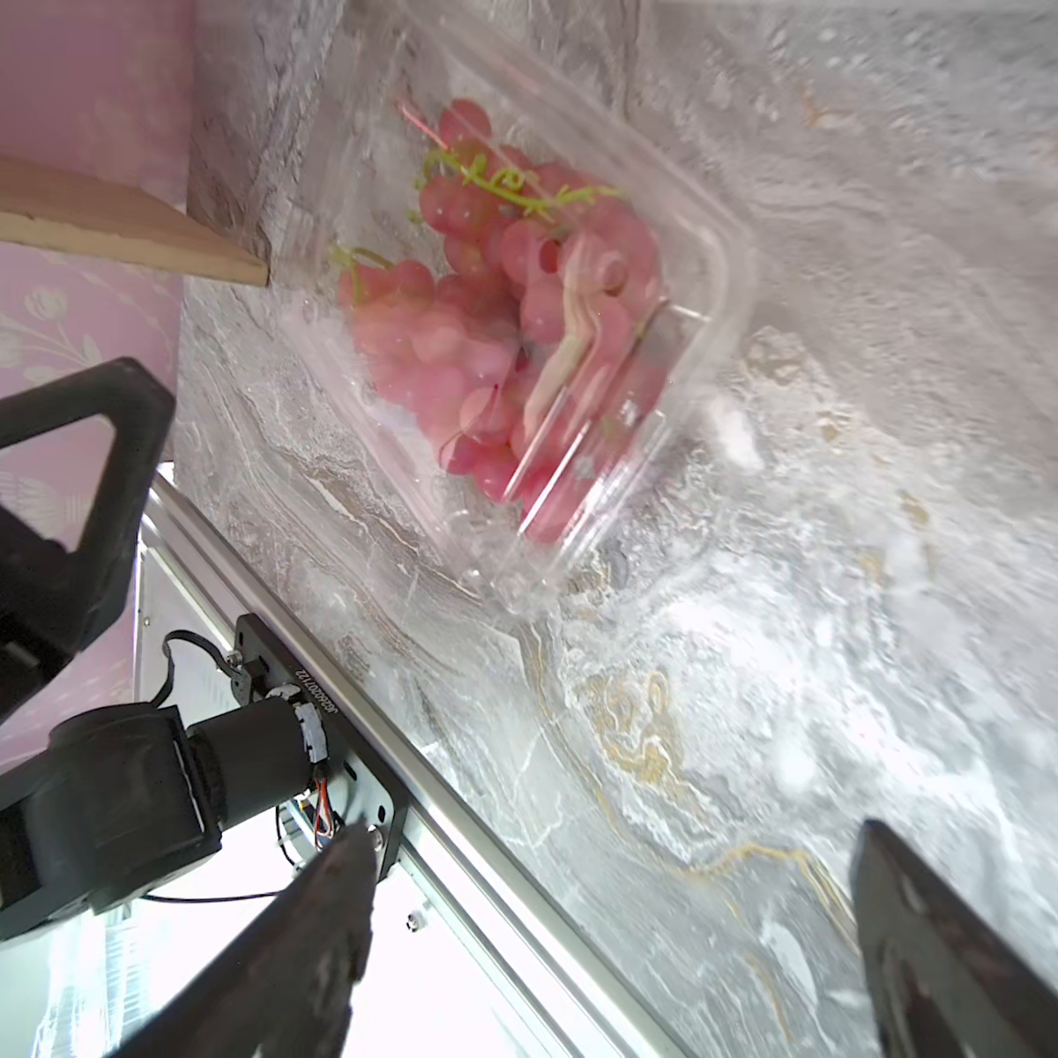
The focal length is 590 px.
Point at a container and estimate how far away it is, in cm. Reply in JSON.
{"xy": [511, 383], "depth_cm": 20.5}
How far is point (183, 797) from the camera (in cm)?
32.1
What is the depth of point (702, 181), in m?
0.20
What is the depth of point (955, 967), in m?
0.06
